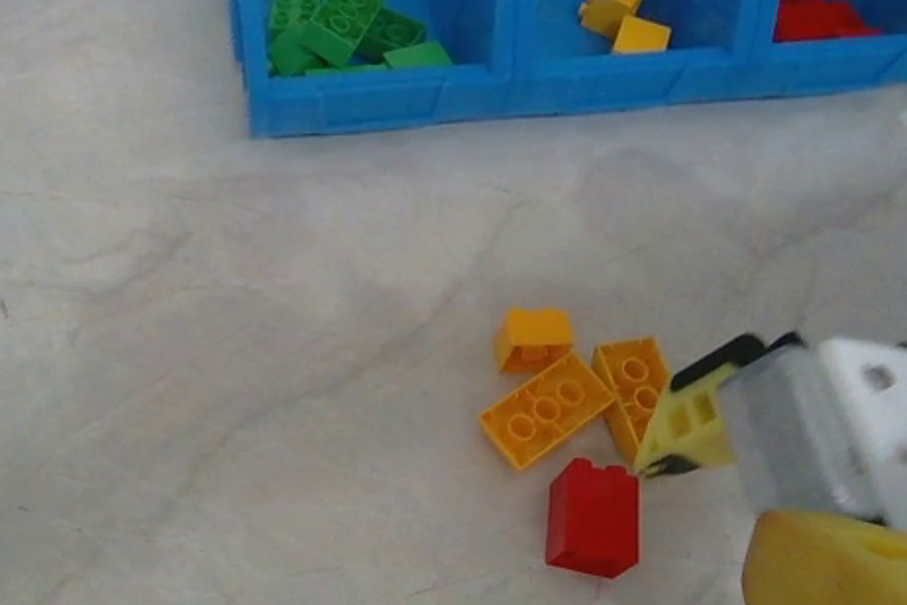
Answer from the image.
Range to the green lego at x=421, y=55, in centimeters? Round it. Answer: 48 centimeters from the camera.
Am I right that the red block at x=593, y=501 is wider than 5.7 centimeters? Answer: No
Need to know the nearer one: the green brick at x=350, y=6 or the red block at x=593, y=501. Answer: Looks like the red block.
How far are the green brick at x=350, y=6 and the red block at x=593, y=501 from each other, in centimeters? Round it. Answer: About 32 centimeters.
